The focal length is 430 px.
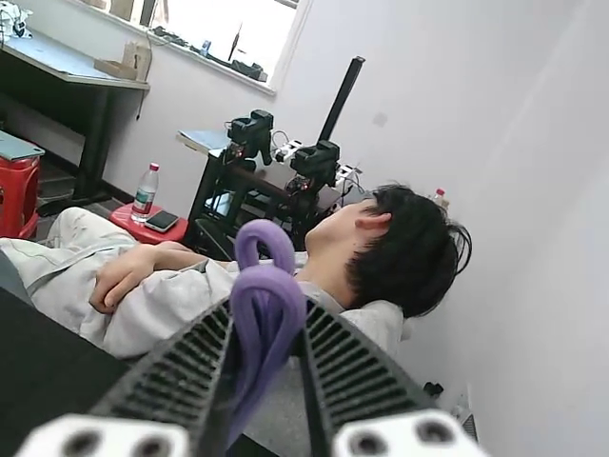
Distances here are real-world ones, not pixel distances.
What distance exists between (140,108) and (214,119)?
0.47m

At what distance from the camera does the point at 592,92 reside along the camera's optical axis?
4.557 feet

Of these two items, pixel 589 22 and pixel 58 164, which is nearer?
pixel 589 22

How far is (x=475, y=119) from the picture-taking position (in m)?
1.92

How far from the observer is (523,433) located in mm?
1027

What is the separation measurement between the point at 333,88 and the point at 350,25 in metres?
0.29

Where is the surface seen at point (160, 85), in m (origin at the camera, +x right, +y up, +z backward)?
(-0.759, 0.764, -2.378)

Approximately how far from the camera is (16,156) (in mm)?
1542

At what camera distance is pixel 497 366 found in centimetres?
128.0

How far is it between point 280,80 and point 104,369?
1870 millimetres

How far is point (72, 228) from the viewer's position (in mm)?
1144

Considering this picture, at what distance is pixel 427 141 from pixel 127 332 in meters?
1.72

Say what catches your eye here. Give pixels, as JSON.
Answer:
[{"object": "purple fabric", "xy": [260, 328]}]

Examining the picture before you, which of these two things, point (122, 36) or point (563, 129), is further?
point (122, 36)

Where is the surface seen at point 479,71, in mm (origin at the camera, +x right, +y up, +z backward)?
(779, 660, -1877)

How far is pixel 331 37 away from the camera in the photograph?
205.5 centimetres

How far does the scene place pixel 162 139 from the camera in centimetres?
244.6

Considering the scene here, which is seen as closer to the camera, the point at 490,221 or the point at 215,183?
the point at 215,183
